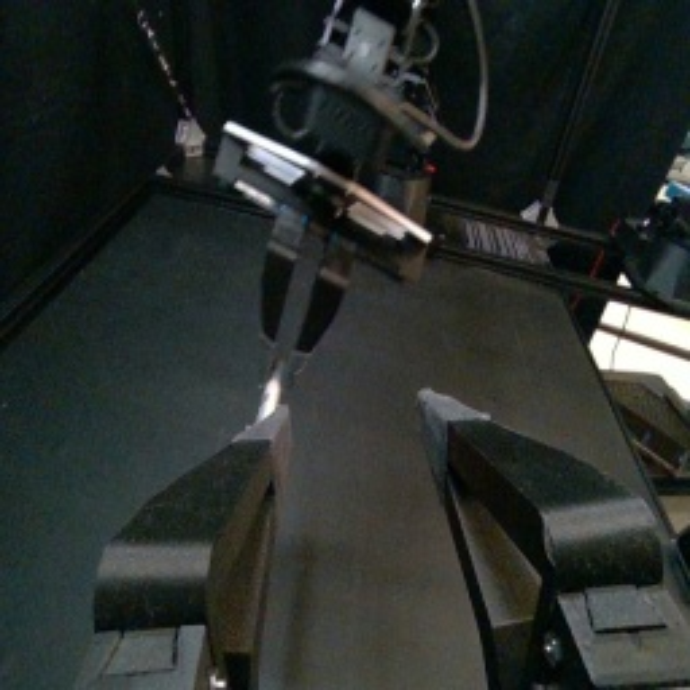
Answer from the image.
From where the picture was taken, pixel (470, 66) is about 79.0 cm away.
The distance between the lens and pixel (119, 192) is 68.9 cm.
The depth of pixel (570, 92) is 78.7 cm.
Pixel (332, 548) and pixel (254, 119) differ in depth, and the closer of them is pixel (332, 548).
